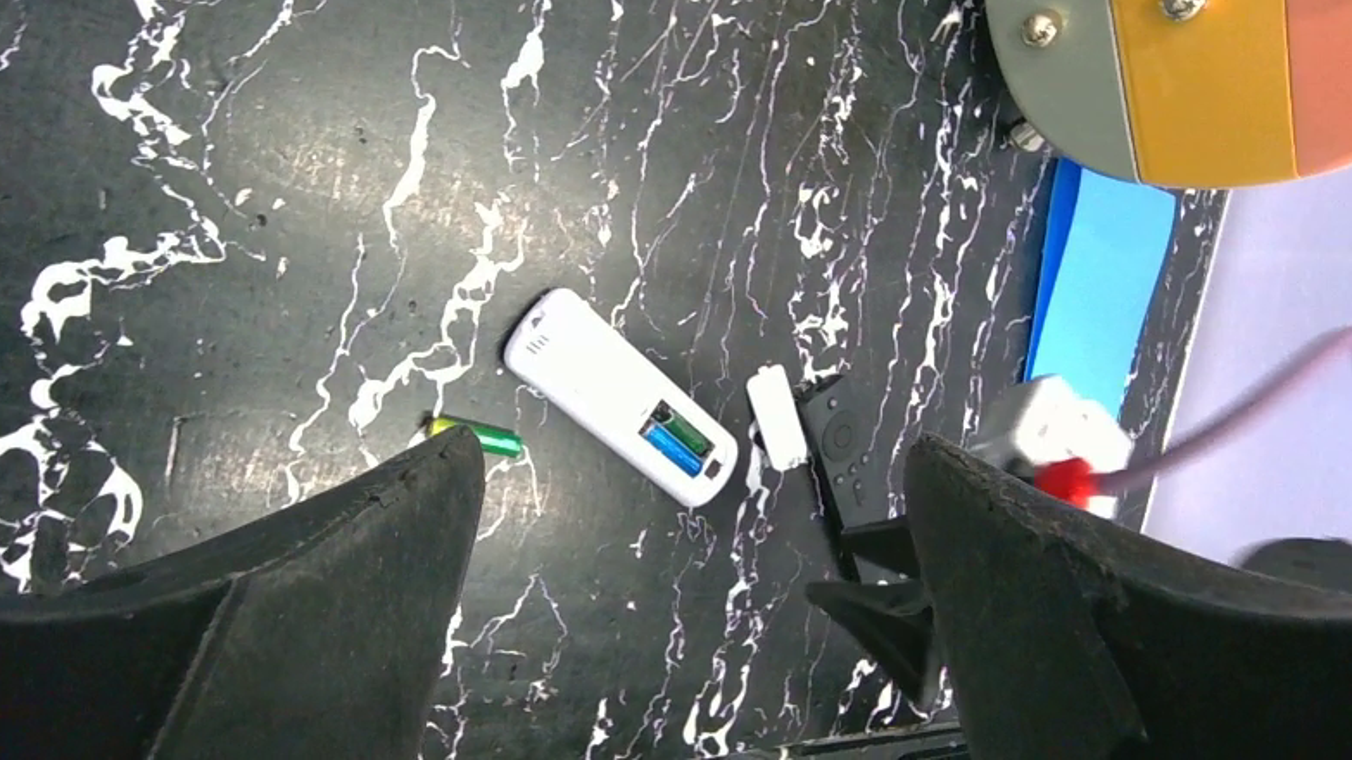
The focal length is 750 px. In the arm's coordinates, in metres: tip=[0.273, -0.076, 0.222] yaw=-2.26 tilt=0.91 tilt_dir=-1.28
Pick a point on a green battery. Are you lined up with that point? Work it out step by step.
Green battery: at (669, 418)
Where the gripper would land if lowered vertically: (408, 329)
Error right in the image ≈ 0.118 m
Error up in the image ≈ -0.052 m
Image right, in the arm's axes = (cos(yaw), sin(yaw)) = (cos(-2.26), sin(-2.26)) = (-0.636, -0.772)
Image up, in the arm's axes = (-sin(yaw), cos(yaw)) = (0.772, -0.636)
Move = error right × image right + error up × image up = 0.118 × (-0.636, -0.772) + (-0.052) × (0.772, -0.636) = (-0.115, -0.058) m
Goal = tip + move = (0.273, -0.076) + (-0.115, -0.058) = (0.158, -0.134) m
Length of the move = √((-0.115)² + (-0.058)²) = 0.129 m
Lined up (within 0.02 m)? 0.129 ≥ 0.02, so no
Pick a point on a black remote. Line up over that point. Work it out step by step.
Black remote: at (831, 413)
Where the gripper would land if lowered vertically: (408, 329)
Error right in the image ≈ 0.250 m
Error up in the image ≈ -0.071 m
Image right, in the arm's axes = (cos(yaw), sin(yaw)) = (cos(-2.26), sin(-2.26)) = (-0.636, -0.772)
Image up, in the arm's axes = (-sin(yaw), cos(yaw)) = (0.772, -0.636)
Move = error right × image right + error up × image up = 0.250 × (-0.636, -0.772) + (-0.071) × (0.772, -0.636) = (-0.214, -0.148) m
Goal = tip + move = (0.273, -0.076) + (-0.214, -0.148) = (0.059, -0.224) m
Length of the move = √((-0.214)² + (-0.148)²) = 0.260 m
Lined up already (within 0.02 m)? 0.260 ≥ 0.02, so no
